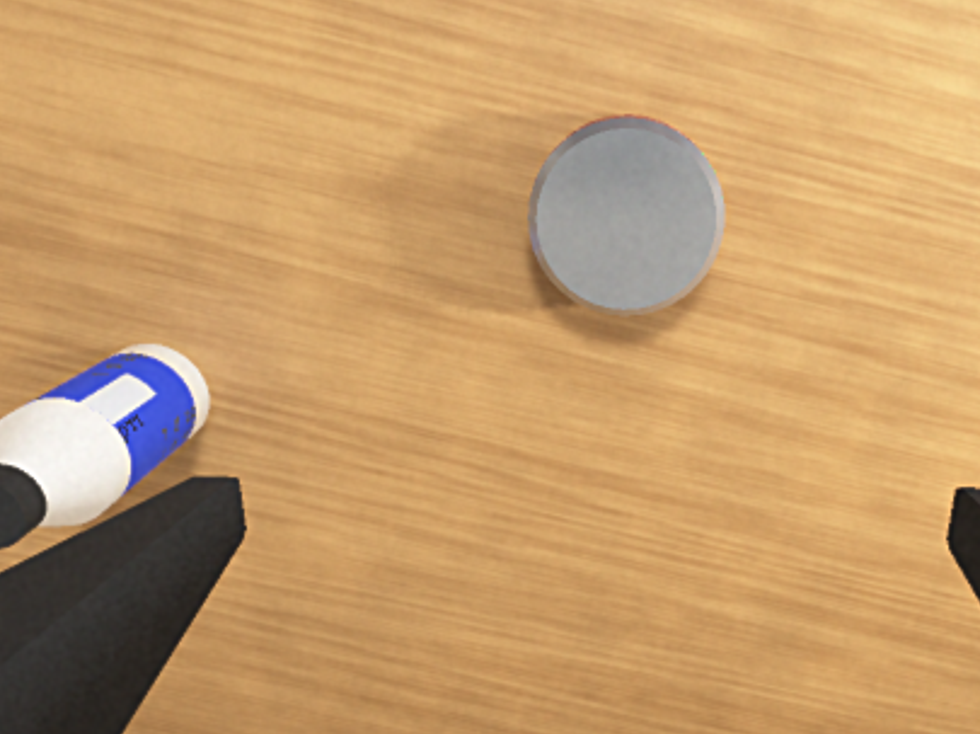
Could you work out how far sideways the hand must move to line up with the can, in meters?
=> right 0.01 metres
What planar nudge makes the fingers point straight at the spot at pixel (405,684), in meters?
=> left 0.11 metres / down 0.28 metres
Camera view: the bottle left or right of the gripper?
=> left
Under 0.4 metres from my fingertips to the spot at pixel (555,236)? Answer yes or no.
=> yes
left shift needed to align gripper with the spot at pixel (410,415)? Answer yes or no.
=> yes
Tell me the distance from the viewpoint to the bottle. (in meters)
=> 0.34 metres
